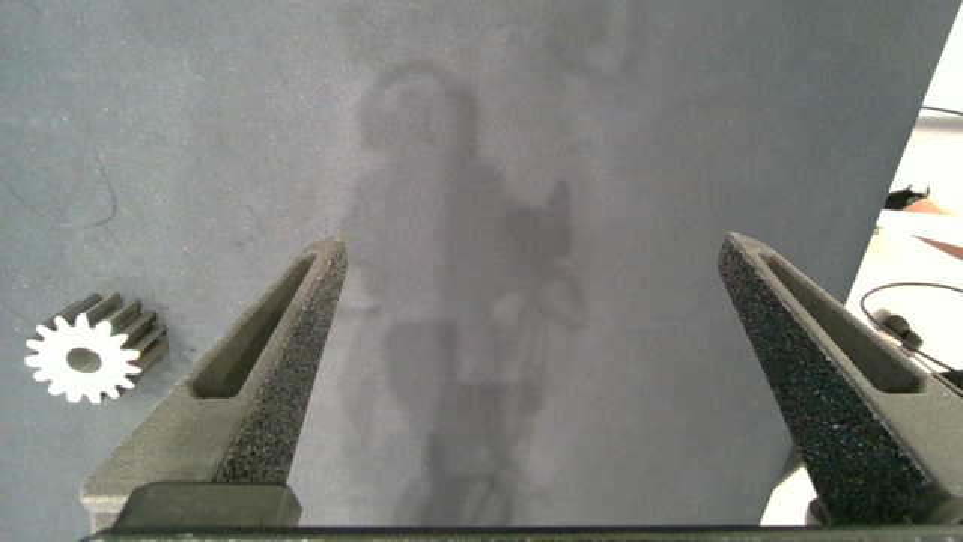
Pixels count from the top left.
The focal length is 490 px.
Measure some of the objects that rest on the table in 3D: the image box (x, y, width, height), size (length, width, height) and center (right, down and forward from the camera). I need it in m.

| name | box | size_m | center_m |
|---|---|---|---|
| white and black gear | [26, 294, 141, 111] | [0.051, 0.048, 0.031] | [-0.203, 0.040, 0.263] |

